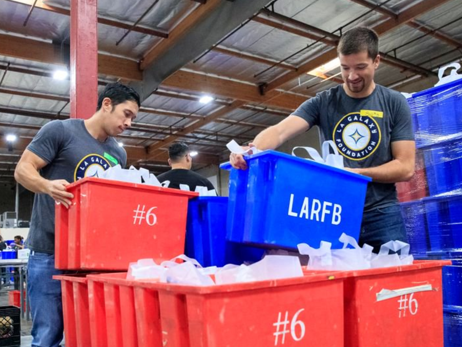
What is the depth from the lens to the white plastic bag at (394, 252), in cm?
134.7
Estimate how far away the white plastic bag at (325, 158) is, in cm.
158.4
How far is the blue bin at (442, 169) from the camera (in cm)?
315.8
